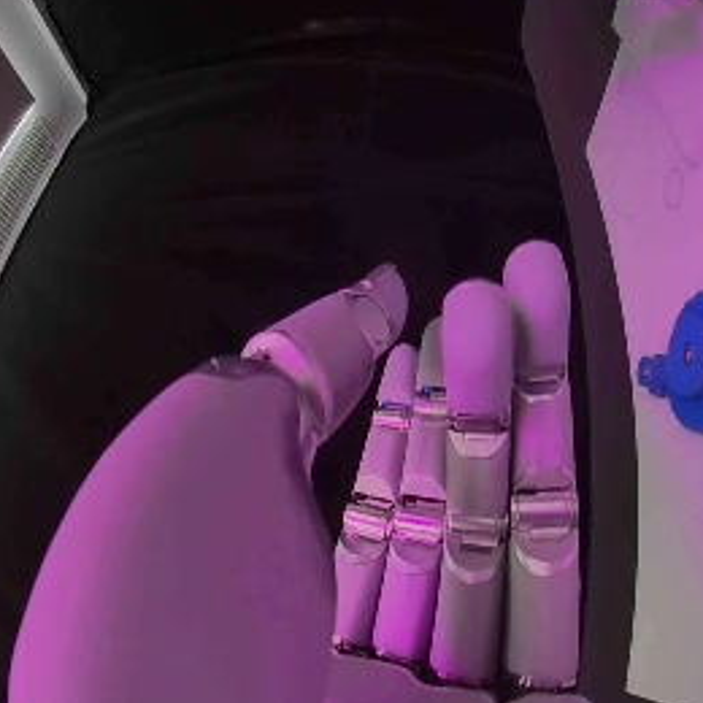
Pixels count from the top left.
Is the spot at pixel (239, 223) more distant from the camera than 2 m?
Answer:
no
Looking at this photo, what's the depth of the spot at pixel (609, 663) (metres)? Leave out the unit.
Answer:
0.189
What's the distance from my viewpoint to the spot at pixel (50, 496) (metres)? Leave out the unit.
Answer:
0.662
